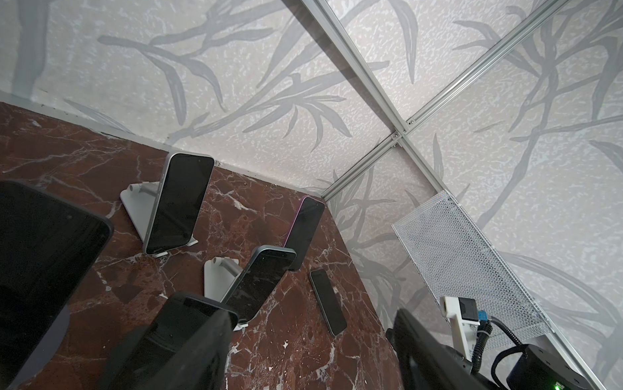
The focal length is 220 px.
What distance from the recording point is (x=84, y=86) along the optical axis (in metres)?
0.37

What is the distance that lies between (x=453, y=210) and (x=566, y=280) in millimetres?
273

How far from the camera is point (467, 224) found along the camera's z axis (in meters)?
0.60

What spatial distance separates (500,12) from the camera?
57.9 centimetres

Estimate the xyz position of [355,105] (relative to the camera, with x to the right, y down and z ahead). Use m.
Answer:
(0.126, -0.241, 0.645)

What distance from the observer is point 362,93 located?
61.9 centimetres

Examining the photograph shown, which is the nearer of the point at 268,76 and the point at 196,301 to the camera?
the point at 196,301

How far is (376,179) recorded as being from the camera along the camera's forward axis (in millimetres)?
854

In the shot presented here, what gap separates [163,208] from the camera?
0.30 m

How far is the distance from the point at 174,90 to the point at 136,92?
6.1cm

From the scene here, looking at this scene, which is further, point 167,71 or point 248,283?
point 167,71

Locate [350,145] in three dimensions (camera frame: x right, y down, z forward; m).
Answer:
(0.135, -0.163, 0.784)

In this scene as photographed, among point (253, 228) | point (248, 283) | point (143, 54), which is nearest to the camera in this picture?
point (248, 283)

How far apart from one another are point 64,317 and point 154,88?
0.35 m

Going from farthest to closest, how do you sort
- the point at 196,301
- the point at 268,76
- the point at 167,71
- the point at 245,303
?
1. the point at 268,76
2. the point at 167,71
3. the point at 245,303
4. the point at 196,301

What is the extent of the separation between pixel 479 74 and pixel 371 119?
0.35 meters

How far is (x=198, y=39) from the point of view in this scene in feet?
1.26

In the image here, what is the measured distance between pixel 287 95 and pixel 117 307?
472 millimetres

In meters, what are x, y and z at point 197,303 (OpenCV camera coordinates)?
(-0.107, 0.095, 0.210)

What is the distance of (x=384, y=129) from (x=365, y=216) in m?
0.30

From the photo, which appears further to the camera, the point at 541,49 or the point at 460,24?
the point at 541,49

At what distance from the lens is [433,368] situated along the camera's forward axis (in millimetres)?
64

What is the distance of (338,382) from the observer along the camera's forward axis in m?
0.46
